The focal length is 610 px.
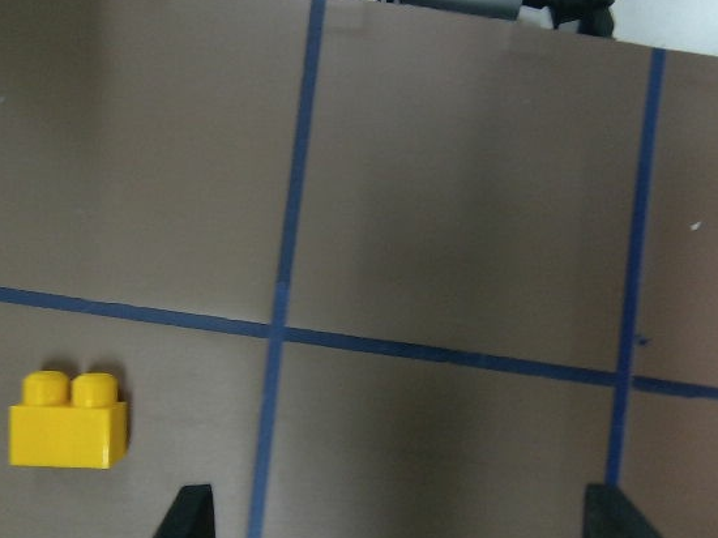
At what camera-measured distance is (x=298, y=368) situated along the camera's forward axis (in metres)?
0.41

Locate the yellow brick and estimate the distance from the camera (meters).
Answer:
(69, 421), 0.378 meters

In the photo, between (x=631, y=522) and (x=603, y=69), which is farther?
(x=603, y=69)

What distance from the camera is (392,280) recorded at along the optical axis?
415mm

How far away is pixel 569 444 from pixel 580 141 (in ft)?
0.69

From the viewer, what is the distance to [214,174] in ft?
1.36

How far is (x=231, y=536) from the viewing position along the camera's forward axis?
1.344ft

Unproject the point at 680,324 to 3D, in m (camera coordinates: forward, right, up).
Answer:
(0.419, 0.222, -0.038)

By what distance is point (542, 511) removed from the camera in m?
0.41

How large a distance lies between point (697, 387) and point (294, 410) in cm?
27.9

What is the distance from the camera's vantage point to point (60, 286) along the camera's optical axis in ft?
1.35

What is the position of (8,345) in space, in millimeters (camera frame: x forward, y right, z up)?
(410, -239, -52)

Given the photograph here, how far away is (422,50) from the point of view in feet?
1.38

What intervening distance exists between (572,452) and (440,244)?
0.17 m

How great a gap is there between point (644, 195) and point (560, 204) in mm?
59

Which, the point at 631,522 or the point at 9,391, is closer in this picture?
the point at 631,522

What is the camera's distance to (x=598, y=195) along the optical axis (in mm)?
420
